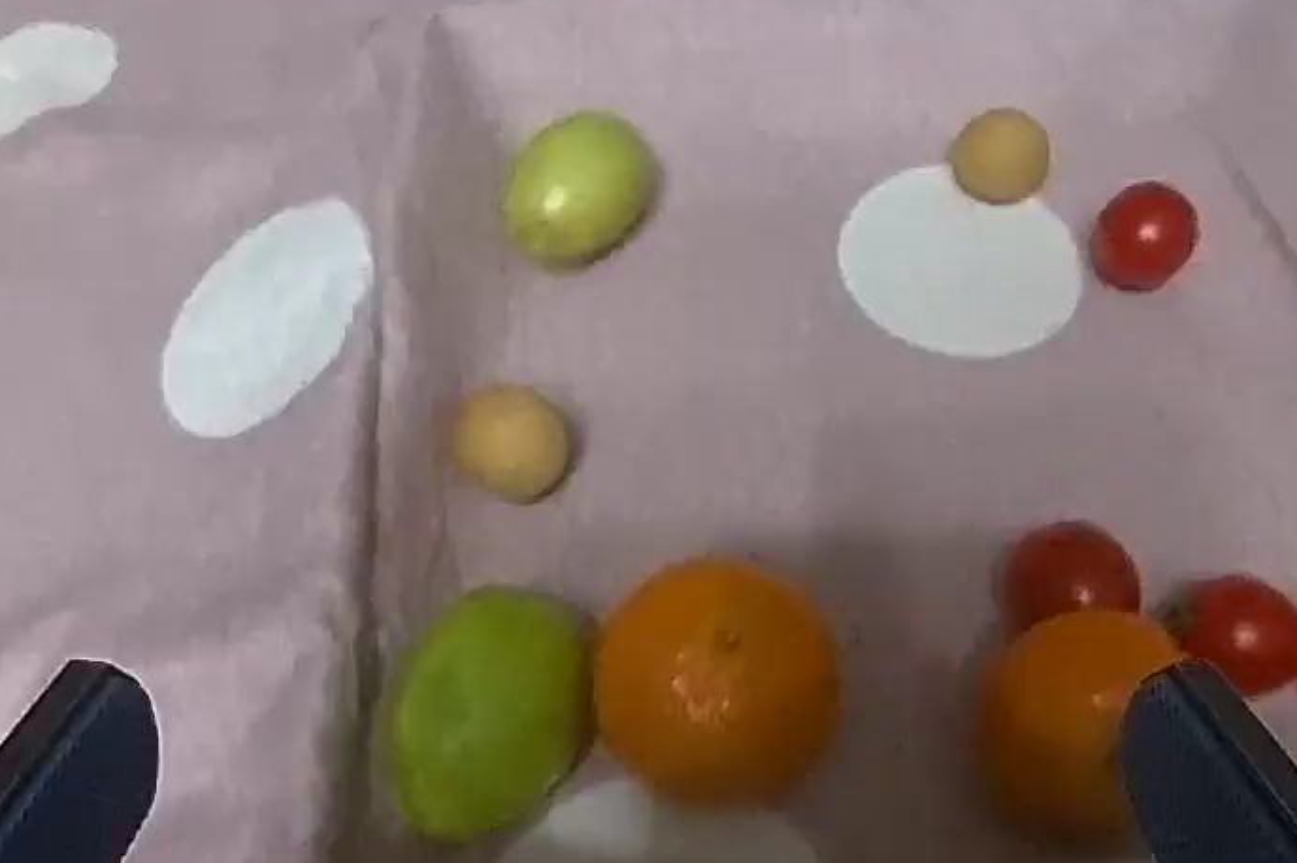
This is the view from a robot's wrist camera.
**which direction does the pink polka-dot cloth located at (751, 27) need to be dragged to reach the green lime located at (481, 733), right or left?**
Left

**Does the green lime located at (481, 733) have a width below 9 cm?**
Yes

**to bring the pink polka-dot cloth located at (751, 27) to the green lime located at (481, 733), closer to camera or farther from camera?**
Closer

